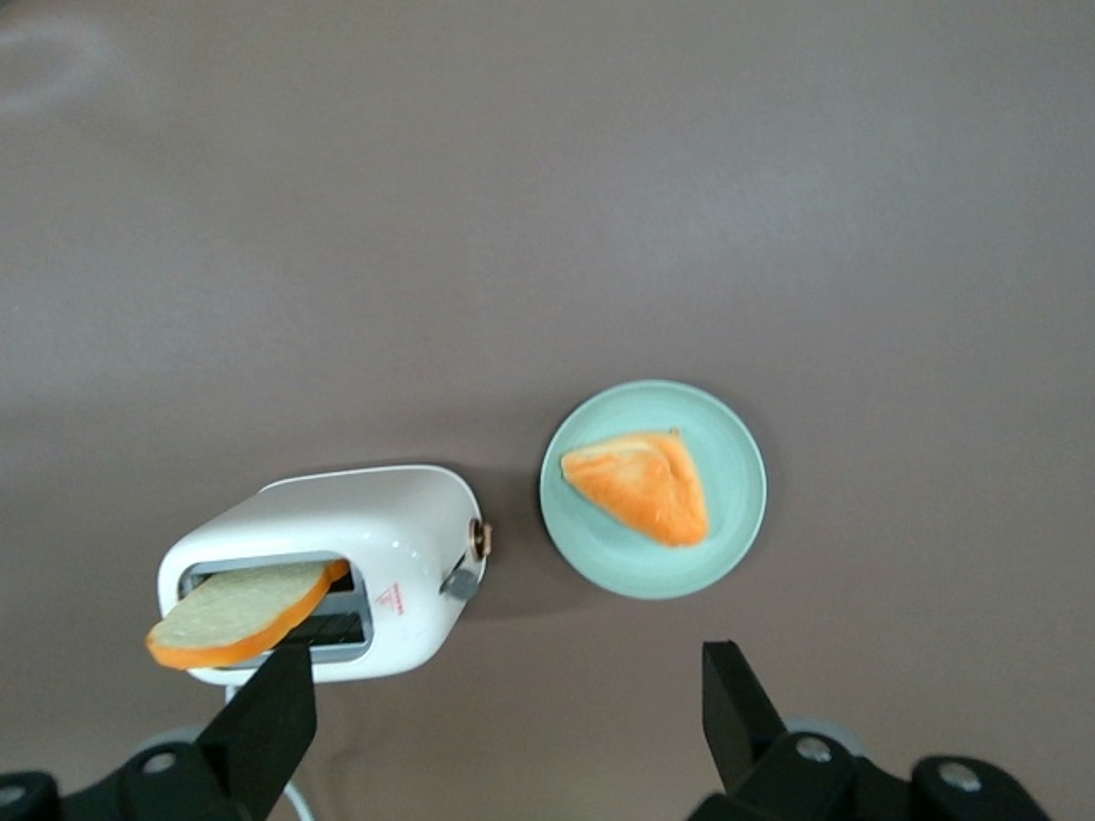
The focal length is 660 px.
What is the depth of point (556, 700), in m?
0.653
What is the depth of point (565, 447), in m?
0.597
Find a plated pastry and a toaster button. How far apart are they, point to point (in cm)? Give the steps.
Plated pastry: pixel (642, 488), depth ≈ 56.1 cm
Toaster button: pixel (459, 580), depth ≈ 48.4 cm
Difference in the image plane ≈ 15.6 cm
Depth difference = 56.1 - 48.4 = 7.7 cm
Straight-line distance = √(difference in the image plane² + depth difference²) = √(15.6² + 7.7²) = 17.4 cm
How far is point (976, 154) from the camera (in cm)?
53.2
